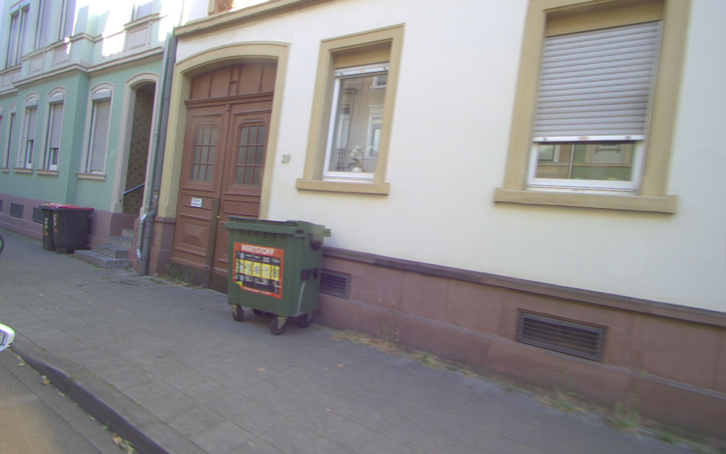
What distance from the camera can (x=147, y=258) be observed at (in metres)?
7.30

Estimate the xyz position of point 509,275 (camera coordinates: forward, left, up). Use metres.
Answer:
(3.95, -1.53, -0.39)

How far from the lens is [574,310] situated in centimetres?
355

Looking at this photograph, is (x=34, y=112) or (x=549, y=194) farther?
(x=34, y=112)

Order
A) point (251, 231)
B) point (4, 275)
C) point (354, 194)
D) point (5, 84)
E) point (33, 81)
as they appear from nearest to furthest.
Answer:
point (251, 231) → point (354, 194) → point (4, 275) → point (33, 81) → point (5, 84)

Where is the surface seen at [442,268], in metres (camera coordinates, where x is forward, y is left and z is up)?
(4.28, -0.89, -0.34)

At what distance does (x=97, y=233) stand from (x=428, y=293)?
8.34 m

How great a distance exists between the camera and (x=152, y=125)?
7802 mm

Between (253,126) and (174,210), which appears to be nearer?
(253,126)

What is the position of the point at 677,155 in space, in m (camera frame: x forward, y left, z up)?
(3.29, -2.76, 0.69)

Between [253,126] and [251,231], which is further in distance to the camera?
[253,126]

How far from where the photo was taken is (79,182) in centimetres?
955

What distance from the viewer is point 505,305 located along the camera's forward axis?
3.90 meters

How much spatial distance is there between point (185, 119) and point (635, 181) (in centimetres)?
747

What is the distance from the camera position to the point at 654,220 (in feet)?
11.0

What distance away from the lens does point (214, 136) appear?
26.1 ft

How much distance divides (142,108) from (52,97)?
3819 millimetres

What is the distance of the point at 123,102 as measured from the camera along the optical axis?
28.0 feet

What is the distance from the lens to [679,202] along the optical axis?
3194 millimetres

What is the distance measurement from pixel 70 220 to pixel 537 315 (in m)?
9.52

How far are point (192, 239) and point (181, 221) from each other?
0.56 m

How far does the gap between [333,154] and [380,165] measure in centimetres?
115

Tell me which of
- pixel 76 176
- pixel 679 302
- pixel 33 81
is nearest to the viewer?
pixel 679 302
